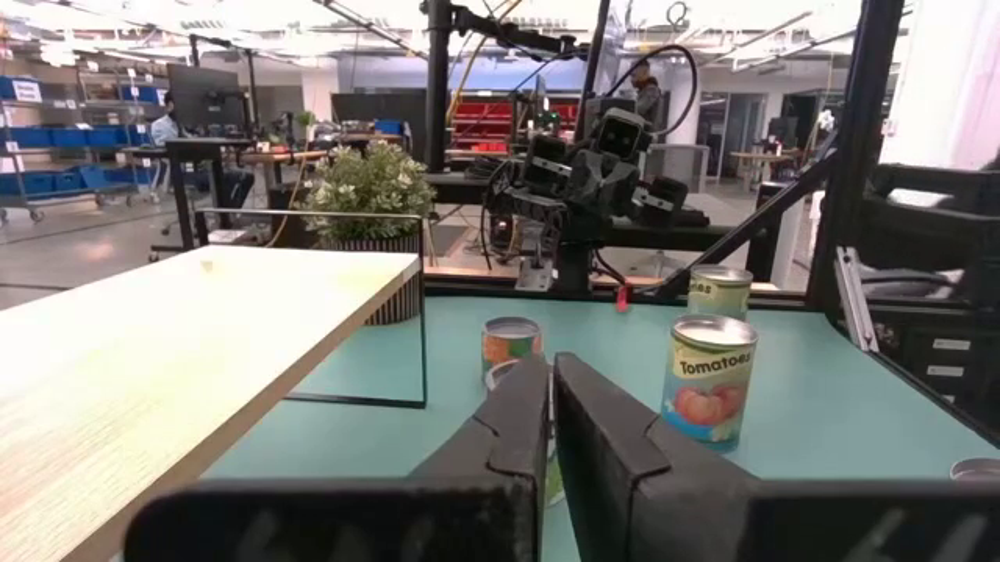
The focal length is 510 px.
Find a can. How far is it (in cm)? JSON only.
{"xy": [713, 345], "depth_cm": 39.3}
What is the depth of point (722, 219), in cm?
116.7
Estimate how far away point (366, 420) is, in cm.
45.5
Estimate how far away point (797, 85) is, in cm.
409.0
